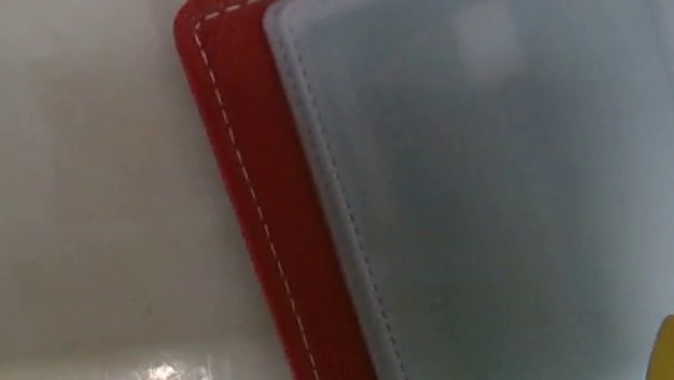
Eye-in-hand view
From where the picture was taken, the small red stitched folding wallet at [526, 125] is about 4.4 inches away.
To line up with the small red stitched folding wallet at [526, 125], the gripper must shift right.
